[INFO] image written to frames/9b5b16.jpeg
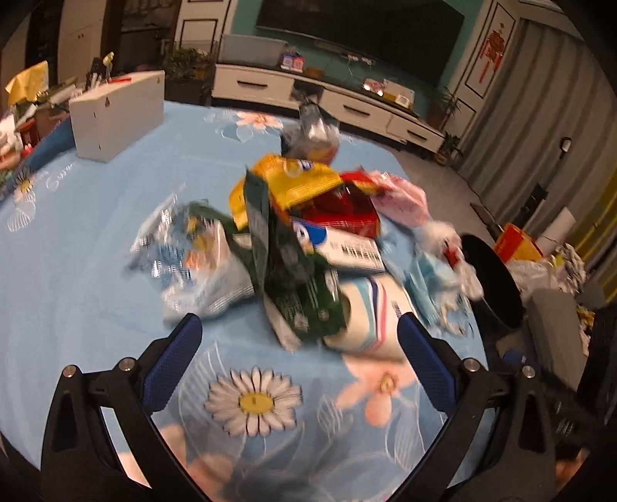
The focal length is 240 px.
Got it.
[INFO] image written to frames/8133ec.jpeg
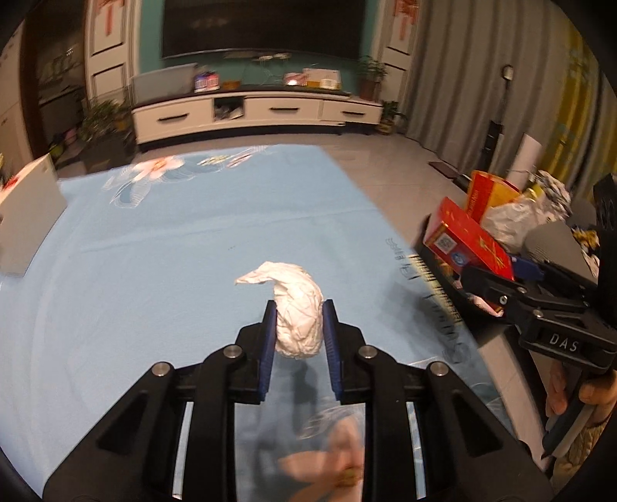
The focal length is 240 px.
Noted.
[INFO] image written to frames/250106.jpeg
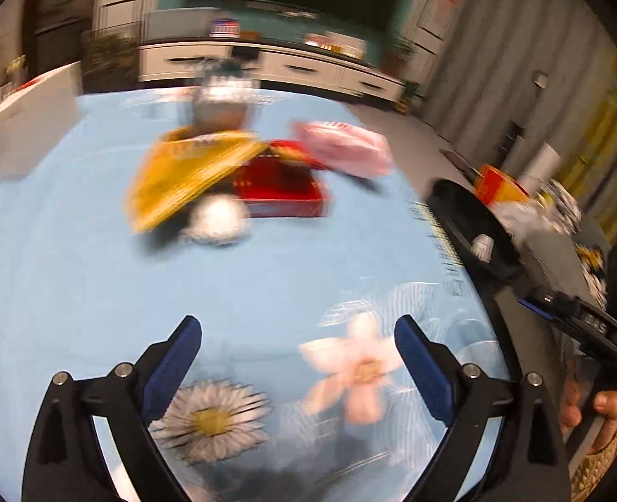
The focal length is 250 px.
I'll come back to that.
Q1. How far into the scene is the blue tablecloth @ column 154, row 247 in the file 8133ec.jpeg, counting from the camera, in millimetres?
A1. The blue tablecloth @ column 154, row 247 in the file 8133ec.jpeg sits 246 mm from the camera.

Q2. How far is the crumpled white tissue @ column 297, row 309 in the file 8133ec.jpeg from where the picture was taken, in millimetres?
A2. From where the picture was taken, the crumpled white tissue @ column 297, row 309 in the file 8133ec.jpeg is about 111 mm away.

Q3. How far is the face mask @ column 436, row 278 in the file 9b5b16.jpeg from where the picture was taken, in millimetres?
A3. The face mask @ column 436, row 278 in the file 9b5b16.jpeg has a depth from the camera of 234 mm.

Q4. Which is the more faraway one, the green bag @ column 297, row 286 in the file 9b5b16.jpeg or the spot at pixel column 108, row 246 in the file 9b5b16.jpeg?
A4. Of the green bag @ column 297, row 286 in the file 9b5b16.jpeg and the spot at pixel column 108, row 246 in the file 9b5b16.jpeg, the more remote from the camera is the spot at pixel column 108, row 246 in the file 9b5b16.jpeg.

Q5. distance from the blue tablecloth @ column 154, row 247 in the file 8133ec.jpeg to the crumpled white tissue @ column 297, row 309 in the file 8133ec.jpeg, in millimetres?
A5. The actual distance between the blue tablecloth @ column 154, row 247 in the file 8133ec.jpeg and the crumpled white tissue @ column 297, row 309 in the file 8133ec.jpeg is close to 220 mm.

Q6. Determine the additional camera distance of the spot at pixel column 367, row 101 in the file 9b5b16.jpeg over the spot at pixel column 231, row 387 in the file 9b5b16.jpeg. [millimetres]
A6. Measured from the camera, the spot at pixel column 367, row 101 in the file 9b5b16.jpeg sits behind the spot at pixel column 231, row 387 in the file 9b5b16.jpeg by 1383 mm.

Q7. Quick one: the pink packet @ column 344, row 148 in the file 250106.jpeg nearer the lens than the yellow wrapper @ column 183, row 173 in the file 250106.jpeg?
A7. Nope

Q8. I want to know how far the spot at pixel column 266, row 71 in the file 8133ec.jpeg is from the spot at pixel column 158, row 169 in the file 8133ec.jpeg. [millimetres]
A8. Going straight from the spot at pixel column 266, row 71 in the file 8133ec.jpeg to the spot at pixel column 158, row 169 in the file 8133ec.jpeg covers 1724 mm.

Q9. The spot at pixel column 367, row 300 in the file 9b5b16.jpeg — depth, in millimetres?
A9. The camera is separated from the spot at pixel column 367, row 300 in the file 9b5b16.jpeg by 190 mm.

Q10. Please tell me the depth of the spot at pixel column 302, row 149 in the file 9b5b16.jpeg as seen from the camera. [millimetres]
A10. The range from the camera to the spot at pixel column 302, row 149 in the file 9b5b16.jpeg is 213 mm.

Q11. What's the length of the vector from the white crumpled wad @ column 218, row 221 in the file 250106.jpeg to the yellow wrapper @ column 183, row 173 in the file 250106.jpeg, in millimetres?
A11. Straight-line distance, the white crumpled wad @ column 218, row 221 in the file 250106.jpeg to the yellow wrapper @ column 183, row 173 in the file 250106.jpeg: 47 mm.

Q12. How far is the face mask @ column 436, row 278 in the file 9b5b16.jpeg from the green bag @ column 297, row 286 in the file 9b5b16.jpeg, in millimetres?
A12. Measured in 3D, the distance from the face mask @ column 436, row 278 in the file 9b5b16.jpeg to the green bag @ column 297, row 286 in the file 9b5b16.jpeg is 174 mm.

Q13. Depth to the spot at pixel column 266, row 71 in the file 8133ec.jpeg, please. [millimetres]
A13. In camera coordinates, the spot at pixel column 266, row 71 in the file 8133ec.jpeg has a depth of 1520 mm.

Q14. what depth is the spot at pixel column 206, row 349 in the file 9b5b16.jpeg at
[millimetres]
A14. The spot at pixel column 206, row 349 in the file 9b5b16.jpeg sits 168 mm from the camera.

